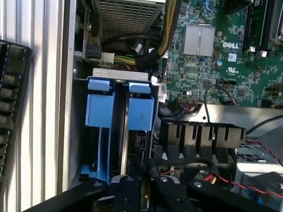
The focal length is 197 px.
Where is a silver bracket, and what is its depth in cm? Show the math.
Position in the image: (118, 73)
Edge pixels: (93, 72), (147, 77)
Size in the image = √((147 − 93)² + (77 − 72)²) = 54 px
True size ≈ 4.4 cm
Distance from the camera = focal length × true size ÷ size in the image = 197 × 4.4 ÷ 54 = 16.1 cm
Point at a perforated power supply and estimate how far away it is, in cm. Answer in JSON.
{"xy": [123, 3], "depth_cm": 14.9}
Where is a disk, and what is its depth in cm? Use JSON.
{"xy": [141, 113], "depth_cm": 16.3}
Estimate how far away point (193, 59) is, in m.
0.299
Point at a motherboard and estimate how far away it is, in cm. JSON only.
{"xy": [217, 48], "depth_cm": 29.9}
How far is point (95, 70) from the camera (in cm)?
15.5
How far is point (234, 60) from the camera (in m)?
0.305
